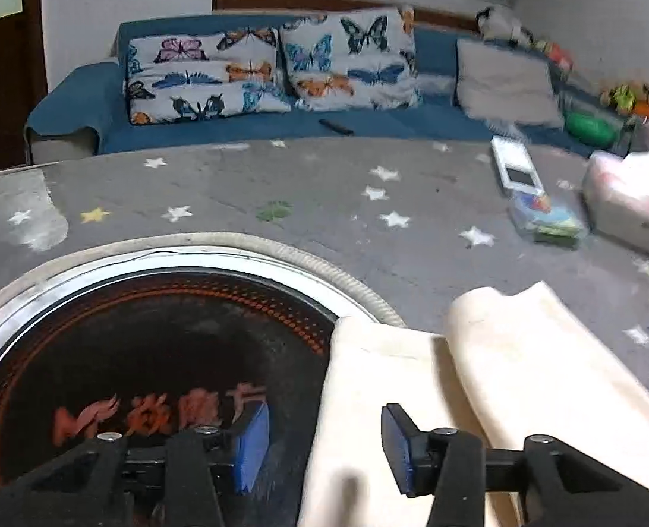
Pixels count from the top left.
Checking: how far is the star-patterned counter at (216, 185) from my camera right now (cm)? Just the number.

38.9

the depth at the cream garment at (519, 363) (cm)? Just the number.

21.4

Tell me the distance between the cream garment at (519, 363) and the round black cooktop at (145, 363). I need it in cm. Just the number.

20.3

